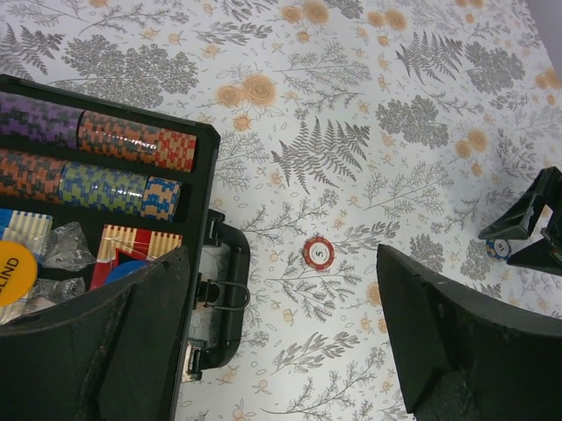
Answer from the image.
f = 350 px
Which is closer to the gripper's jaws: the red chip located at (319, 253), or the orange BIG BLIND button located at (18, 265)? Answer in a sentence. Of the two candidates, the red chip located at (319, 253) and the orange BIG BLIND button located at (18, 265), the one nearest the TCP is the orange BIG BLIND button.
